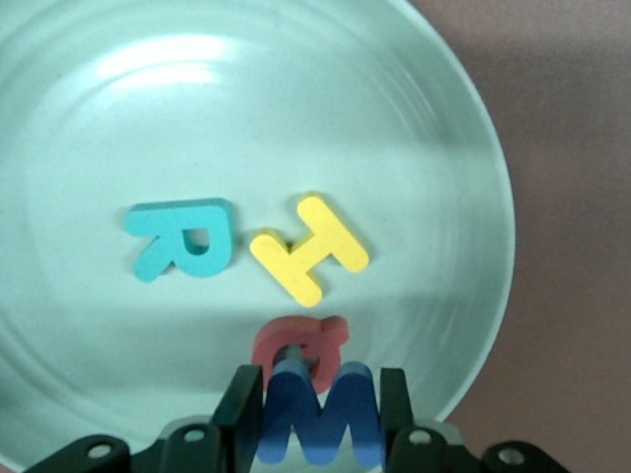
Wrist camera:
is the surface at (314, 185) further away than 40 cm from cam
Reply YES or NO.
NO
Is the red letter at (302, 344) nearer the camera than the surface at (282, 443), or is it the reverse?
Pretty sure it's the surface at (282, 443).
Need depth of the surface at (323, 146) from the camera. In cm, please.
Looks like 17 cm.
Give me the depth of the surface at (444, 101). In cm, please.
Around 15 cm.
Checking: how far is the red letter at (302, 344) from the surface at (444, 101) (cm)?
approx 10 cm
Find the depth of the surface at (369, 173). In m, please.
It's roughly 0.17 m from the lens.
